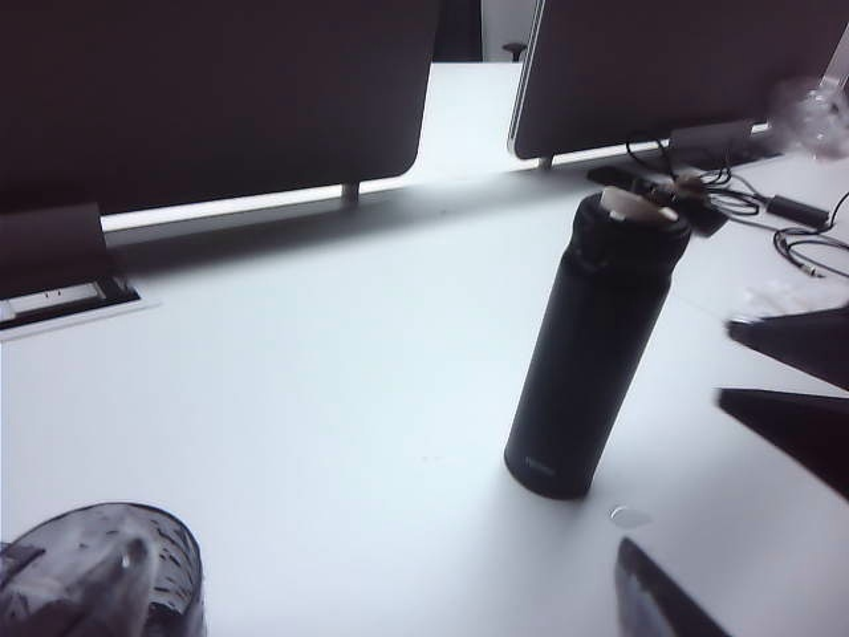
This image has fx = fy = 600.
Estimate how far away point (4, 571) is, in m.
0.225
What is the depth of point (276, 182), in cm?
69.8
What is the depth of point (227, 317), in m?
0.532
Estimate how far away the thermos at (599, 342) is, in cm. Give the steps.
True size: about 6.1 cm
Edges: (543, 320), (639, 358)
Size in pixels = sqrt((639 - 543)^2 + (358 - 320)^2) = 103 px
Depth = focal length * true size / size in pixels = 600 * 6.1 / 103 = 35.5 cm
